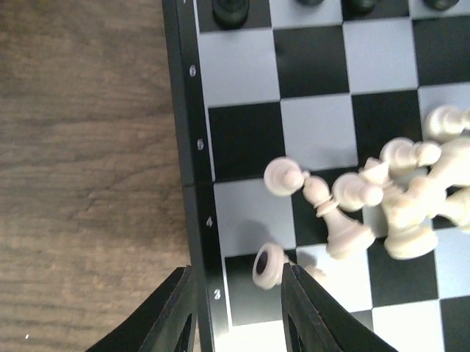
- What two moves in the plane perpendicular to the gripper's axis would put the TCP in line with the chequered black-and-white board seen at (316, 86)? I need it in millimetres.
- right 34 millimetres; up 55 millimetres
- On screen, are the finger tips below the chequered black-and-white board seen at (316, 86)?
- yes
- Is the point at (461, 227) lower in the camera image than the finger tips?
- no
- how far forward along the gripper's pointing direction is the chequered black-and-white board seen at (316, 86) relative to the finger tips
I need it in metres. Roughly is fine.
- 0.06 metres
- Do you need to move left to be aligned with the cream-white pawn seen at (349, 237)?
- no
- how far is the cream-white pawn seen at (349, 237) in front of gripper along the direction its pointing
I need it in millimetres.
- 19 millimetres
